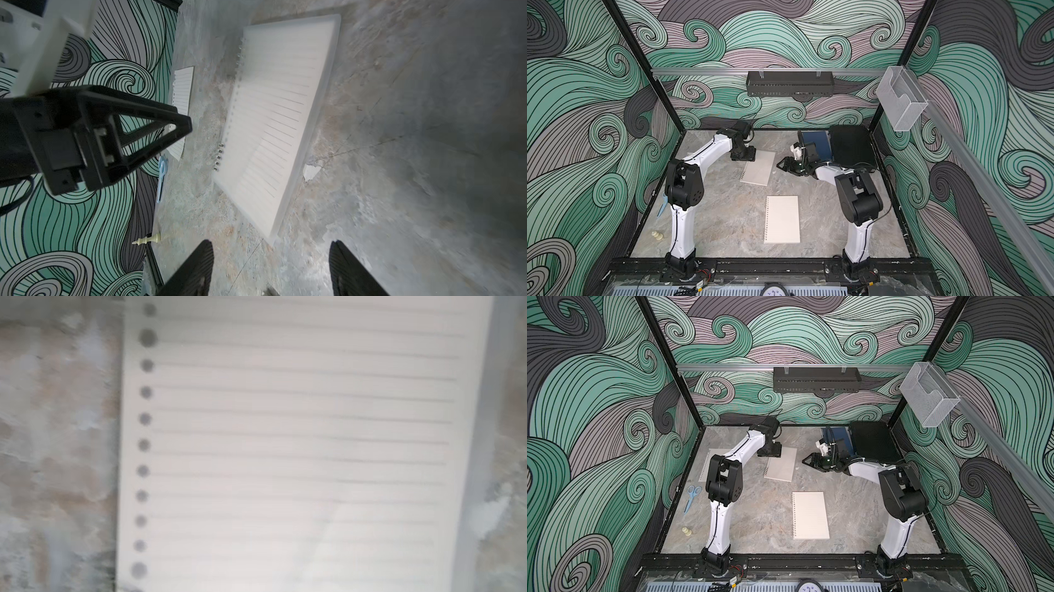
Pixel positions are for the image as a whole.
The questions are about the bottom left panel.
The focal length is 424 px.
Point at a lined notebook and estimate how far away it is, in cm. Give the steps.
Pixel: (301, 432)
Edge pixels: (120, 435), (491, 446)
Apparent size = sqrt((491 - 120)^2 + (446 - 435)^2) = 371 px
True size: about 15.6 cm
Distance from the camera = focal length * true size / apparent size = 424 * 15.6 / 371 = 17.8 cm
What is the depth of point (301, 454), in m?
0.175
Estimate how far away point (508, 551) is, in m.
0.186
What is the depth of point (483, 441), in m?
0.178
